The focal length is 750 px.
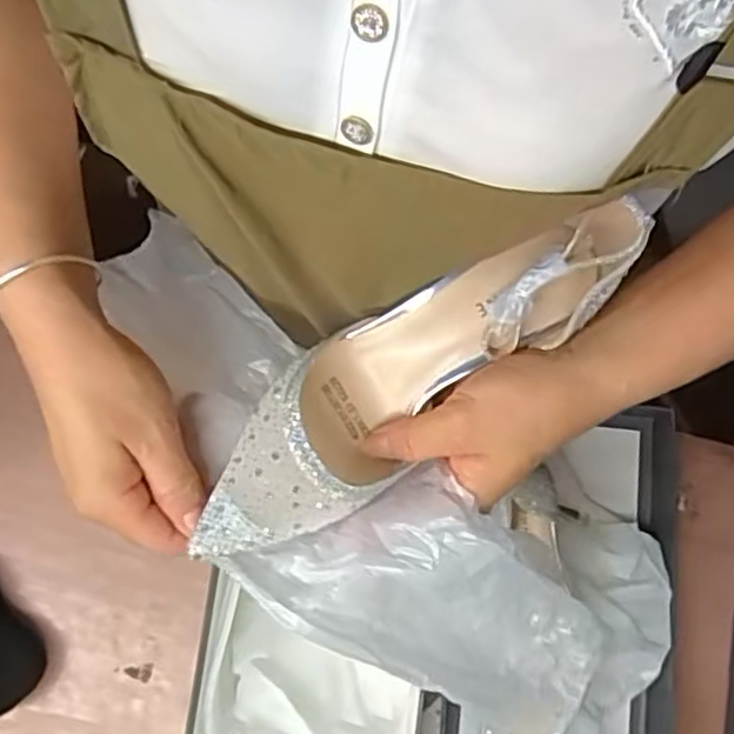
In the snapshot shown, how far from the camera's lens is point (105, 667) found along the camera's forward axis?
594 millimetres

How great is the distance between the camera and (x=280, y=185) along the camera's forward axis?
0.994 ft

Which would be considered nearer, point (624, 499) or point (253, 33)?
point (253, 33)

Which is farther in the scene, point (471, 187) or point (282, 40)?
point (471, 187)

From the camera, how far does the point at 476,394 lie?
344 mm

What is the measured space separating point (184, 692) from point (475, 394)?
15.63 inches

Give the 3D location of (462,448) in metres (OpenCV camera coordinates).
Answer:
(0.044, 0.038, 0.346)

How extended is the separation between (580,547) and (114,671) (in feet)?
1.246

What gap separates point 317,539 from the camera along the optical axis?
36.1cm

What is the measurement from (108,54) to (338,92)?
0.080m

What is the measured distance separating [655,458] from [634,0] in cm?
46.5

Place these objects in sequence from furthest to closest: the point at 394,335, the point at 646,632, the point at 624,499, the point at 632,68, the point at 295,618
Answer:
the point at 624,499 → the point at 646,632 → the point at 394,335 → the point at 295,618 → the point at 632,68

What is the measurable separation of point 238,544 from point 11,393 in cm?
38.9

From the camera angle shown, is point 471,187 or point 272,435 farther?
point 272,435

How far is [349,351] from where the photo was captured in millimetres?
386

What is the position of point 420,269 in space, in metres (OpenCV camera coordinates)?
(0.024, -0.043, 0.338)

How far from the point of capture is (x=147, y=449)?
0.336 metres

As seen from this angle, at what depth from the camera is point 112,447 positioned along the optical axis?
332 mm

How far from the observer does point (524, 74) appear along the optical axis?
0.779 ft

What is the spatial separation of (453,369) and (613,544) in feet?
0.953

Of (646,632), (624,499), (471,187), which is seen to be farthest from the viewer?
(624,499)

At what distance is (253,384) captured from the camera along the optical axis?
0.396 meters

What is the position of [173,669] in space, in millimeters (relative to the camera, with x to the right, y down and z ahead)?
(-153, 239, 595)
